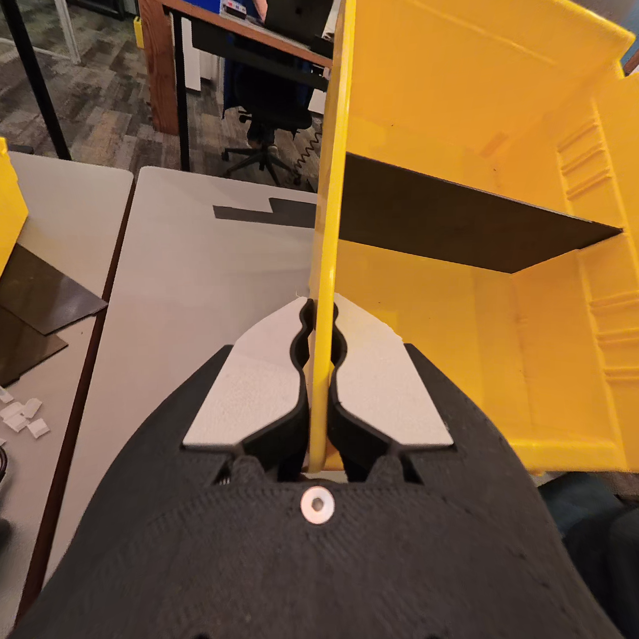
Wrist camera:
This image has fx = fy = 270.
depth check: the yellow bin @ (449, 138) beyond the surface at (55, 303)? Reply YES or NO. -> NO
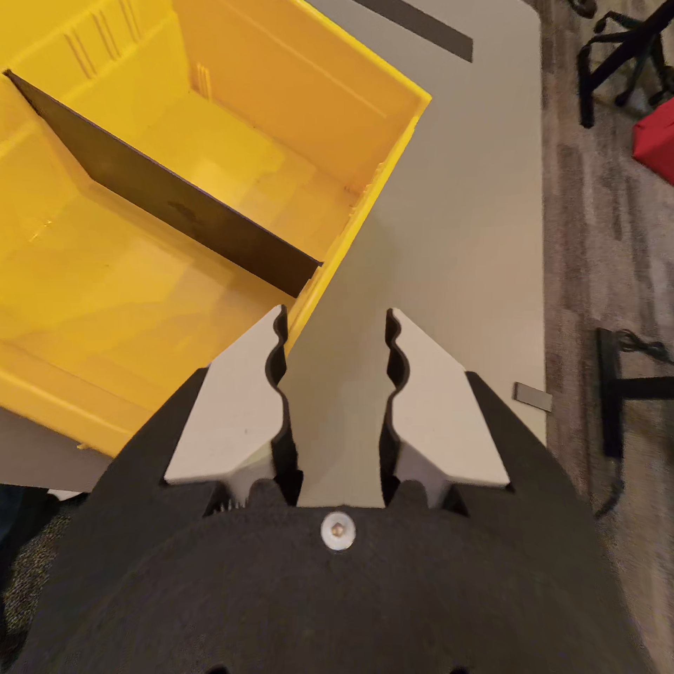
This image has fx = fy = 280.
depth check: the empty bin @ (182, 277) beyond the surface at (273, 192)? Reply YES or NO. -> NO
